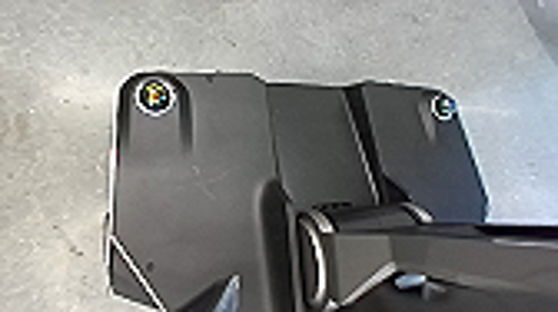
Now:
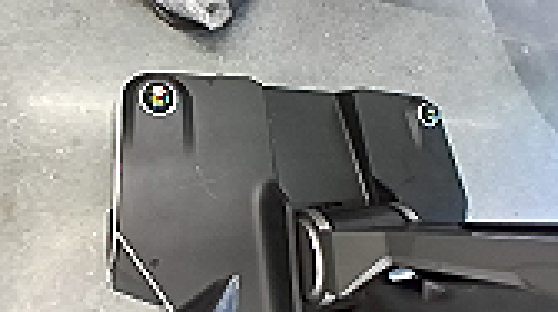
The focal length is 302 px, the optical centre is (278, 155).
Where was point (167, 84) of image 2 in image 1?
[164, 82]
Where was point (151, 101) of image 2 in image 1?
[147, 100]
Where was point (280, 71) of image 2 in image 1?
[284, 63]
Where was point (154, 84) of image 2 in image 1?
[151, 82]
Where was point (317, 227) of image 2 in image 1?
[319, 230]
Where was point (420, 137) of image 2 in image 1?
[433, 132]
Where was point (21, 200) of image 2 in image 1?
[29, 201]
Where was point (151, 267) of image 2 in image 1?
[147, 272]
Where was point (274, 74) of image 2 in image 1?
[277, 67]
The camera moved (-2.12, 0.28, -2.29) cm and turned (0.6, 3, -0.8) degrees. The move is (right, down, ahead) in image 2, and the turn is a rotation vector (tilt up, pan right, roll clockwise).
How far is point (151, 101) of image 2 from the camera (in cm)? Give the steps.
Same point in image 1: (147, 100)
Lens distortion: small
With the camera's turn undone = (147, 100) rotated by (-0.6, -3, 0.8) degrees = (129, 100)
Disparity in x = 129 - 151 = -22 px
Pixels from centre = 129 - 278 = -149 px
Depth = (focal length · move right - pixels from centre · move ahead) / disparity = (302 · (-2.12) - (-149) · (-2.29)) / (-22) = (-640.24 - 341.21) / (-22) = -981.45 / (-22) = 44.6 cm
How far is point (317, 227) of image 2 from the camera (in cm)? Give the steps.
Same point in image 1: (319, 230)
Lens distortion: small
With the camera's turn undone = (319, 230) rotated by (-0.6, -3, 0.8) degrees = (302, 233)
Disparity in x = 302 - 317 = -15 px
Pixels from centre = 302 - 278 = 24 px
Depth = (focal length · move right - pixels from centre · move ahead) / disparity = (302 · (-2.12) - 24 · (-2.29)) / (-15) = (-640.24 - (-54.96)) / (-15) = -585.28 / (-15) = 39.0 cm
